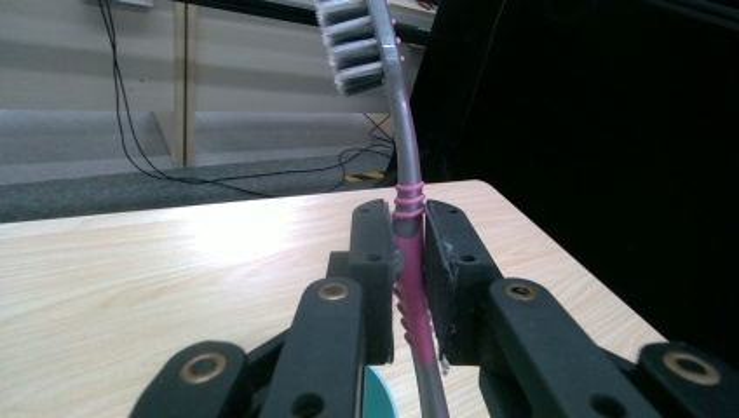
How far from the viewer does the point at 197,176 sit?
5.004 ft

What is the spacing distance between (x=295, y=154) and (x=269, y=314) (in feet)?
5.391

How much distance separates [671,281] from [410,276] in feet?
3.889

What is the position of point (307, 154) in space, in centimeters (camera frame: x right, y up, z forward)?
(-32.0, 28.4, 194.8)

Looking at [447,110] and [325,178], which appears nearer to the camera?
[447,110]

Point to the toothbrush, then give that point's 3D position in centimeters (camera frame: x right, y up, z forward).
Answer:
[410, 262], at (1.1, -1.4, 10.0)

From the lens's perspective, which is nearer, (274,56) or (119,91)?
(119,91)

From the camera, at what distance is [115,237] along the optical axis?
356 millimetres

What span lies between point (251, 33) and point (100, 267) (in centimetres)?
121.0

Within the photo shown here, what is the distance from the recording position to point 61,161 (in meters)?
1.354

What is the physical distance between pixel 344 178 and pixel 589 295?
4.706 ft

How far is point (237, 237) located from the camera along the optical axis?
0.401 metres

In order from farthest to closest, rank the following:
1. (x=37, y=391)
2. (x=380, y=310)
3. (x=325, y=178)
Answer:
(x=325, y=178)
(x=37, y=391)
(x=380, y=310)

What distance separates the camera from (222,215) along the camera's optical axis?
1.380ft

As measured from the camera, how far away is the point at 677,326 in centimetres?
97.9

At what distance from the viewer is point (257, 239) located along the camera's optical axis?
0.408 meters

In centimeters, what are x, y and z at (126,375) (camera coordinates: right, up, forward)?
(-17.3, -11.8, 26.6)

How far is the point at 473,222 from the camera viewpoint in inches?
22.09
